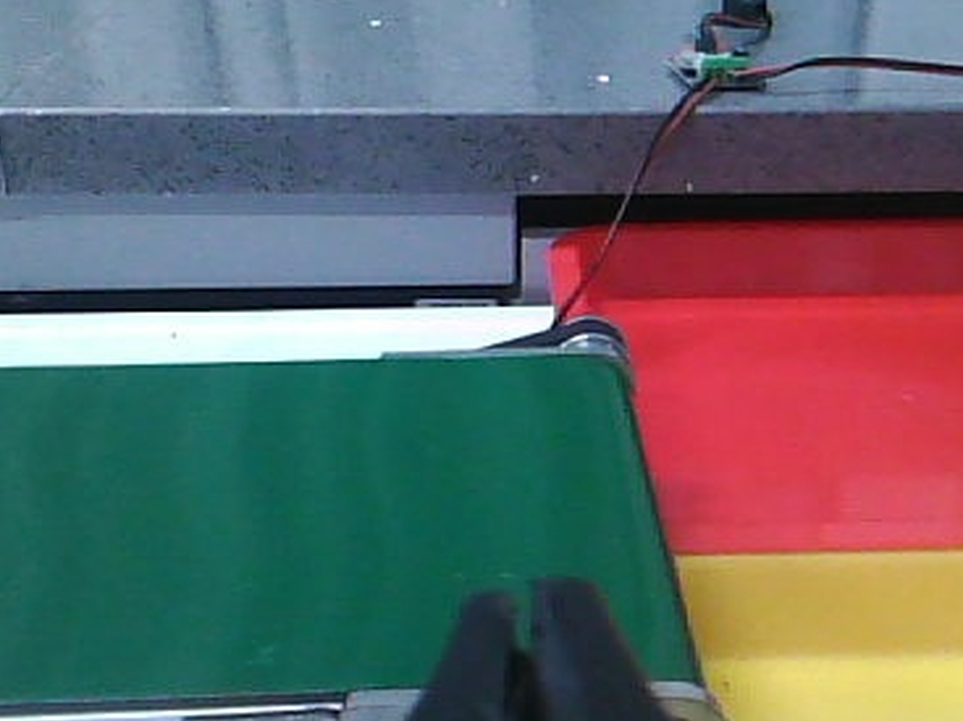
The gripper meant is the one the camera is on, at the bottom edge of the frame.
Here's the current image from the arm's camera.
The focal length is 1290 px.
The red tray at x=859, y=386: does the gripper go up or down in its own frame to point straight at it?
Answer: down
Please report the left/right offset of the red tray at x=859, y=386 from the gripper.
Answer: 13.5 centimetres right
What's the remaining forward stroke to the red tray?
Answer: 39.5 centimetres
